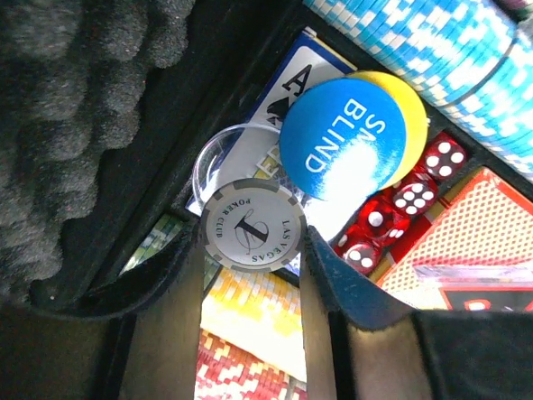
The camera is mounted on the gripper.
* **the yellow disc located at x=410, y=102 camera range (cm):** 15.1
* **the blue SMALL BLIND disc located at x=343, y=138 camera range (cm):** 15.1
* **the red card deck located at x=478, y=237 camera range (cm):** 18.0
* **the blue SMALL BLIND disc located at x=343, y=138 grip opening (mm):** 49
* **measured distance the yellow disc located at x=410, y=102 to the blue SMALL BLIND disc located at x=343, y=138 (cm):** 3.0
